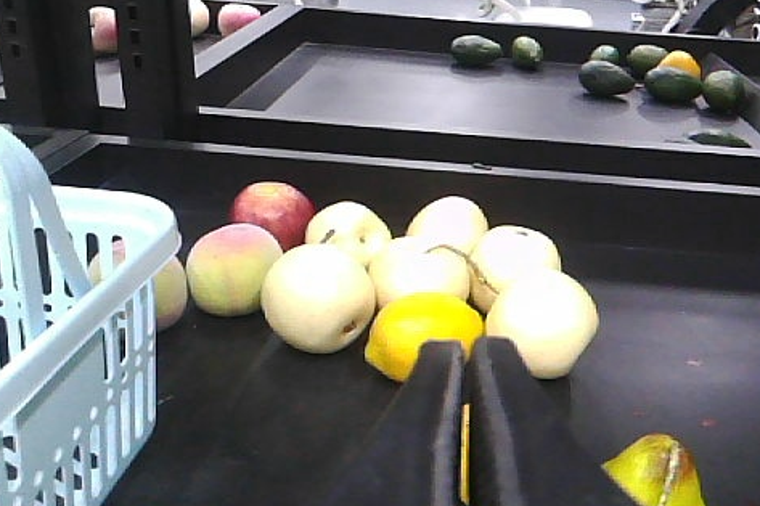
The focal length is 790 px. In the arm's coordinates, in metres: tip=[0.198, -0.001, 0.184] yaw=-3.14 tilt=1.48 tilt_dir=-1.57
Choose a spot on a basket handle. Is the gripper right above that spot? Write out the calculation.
Basket handle: pixel (24, 183)
Spot straight below the gripper: below the picture
Error right in the picture ≈ -0.174 m
Error up in the picture ≈ 0.210 m
Picture right, in the arm's axes = (cos(yaw), sin(yaw)) = (cos(-3.14), sin(-3.14)) = (-1.000, -0.002)
Picture up, in the arm's axes = (-sin(yaw), cos(yaw)) = (0.002, -1.000)
Move = error right × picture right + error up × picture up = -0.174 × (-1.000, -0.002) + 0.210 × (0.002, -1.000) = (0.174, -0.210) m
Goal = tip + move = (0.198, -0.001) + (0.174, -0.210) = (0.372, -0.211) m
Distance to move = √(0.174² + (-0.210)²) = 0.273 m
Lined up (within 0.02 m)? 0.273 ≥ 0.02, so no
